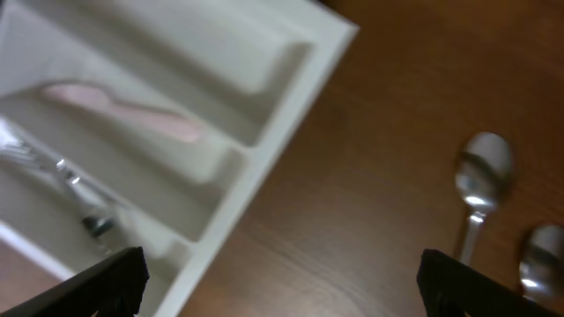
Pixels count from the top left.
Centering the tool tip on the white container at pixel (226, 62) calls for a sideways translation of 5.2 cm left.
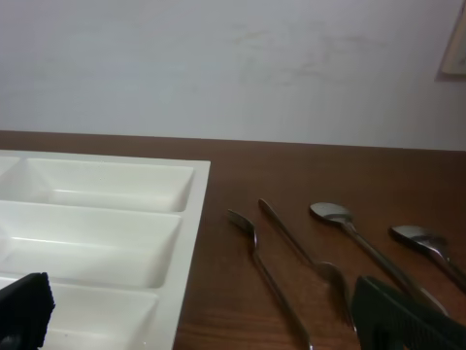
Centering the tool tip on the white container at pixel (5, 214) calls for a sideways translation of 22.3 cm left.
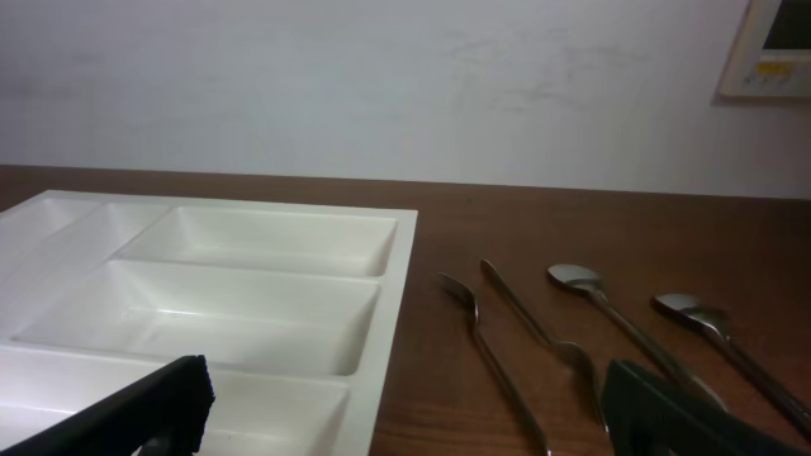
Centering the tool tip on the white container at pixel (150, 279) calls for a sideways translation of 22.3 cm left.
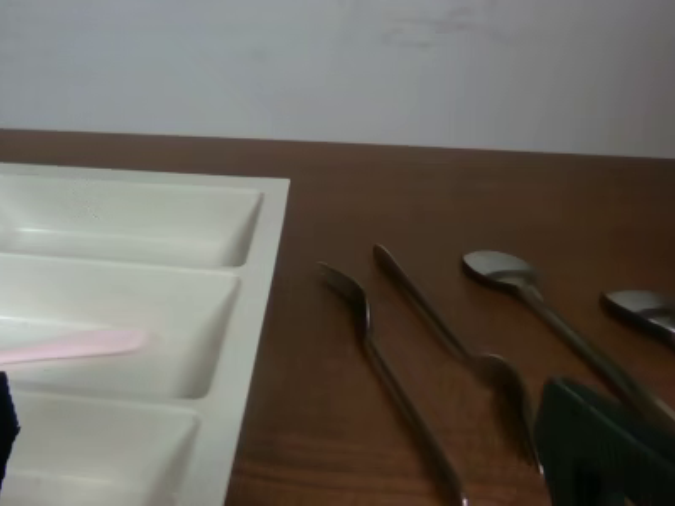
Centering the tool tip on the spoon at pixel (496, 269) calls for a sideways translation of 16.7 cm right.
